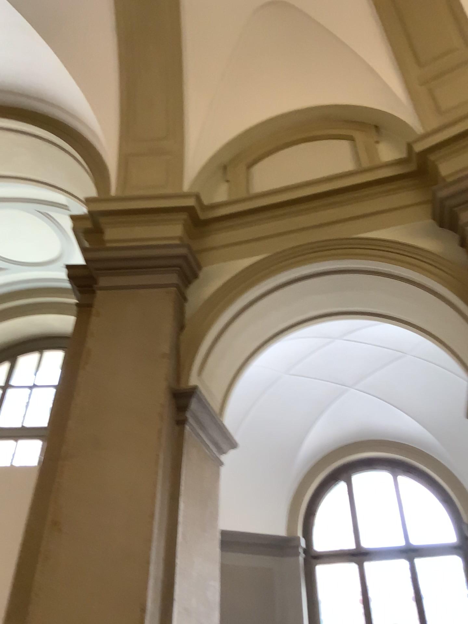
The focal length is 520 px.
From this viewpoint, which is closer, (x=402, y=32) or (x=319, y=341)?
(x=402, y=32)

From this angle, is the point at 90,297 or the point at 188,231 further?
the point at 188,231

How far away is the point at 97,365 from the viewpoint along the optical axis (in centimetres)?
313

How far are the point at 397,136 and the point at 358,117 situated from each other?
40cm

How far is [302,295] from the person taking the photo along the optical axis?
3.72 m

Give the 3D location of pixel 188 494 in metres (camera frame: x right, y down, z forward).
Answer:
(-0.27, 1.06, 3.00)

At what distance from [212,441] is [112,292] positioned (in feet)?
3.91

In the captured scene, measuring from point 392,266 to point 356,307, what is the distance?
0.53 metres

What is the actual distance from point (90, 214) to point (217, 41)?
1.84m

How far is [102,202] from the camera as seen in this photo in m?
3.92

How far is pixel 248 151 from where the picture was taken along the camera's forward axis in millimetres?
4406

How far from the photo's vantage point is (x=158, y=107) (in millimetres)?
4320

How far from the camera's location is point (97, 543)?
2.50 meters

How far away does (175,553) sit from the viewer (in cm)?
276

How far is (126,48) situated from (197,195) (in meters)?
1.43

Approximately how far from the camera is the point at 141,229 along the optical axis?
3826 millimetres

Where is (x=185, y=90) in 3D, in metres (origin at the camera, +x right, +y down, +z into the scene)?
(-0.42, -1.84, 4.34)

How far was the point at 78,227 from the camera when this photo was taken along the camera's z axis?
3959mm

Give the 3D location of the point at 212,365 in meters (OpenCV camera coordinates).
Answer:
(-0.16, 0.38, 3.62)

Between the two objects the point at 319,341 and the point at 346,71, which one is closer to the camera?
the point at 346,71

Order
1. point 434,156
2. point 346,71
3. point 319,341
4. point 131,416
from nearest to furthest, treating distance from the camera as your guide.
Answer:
point 131,416 < point 434,156 < point 346,71 < point 319,341

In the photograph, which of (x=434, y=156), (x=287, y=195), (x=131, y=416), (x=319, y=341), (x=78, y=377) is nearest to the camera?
(x=131, y=416)

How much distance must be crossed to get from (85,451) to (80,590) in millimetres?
679
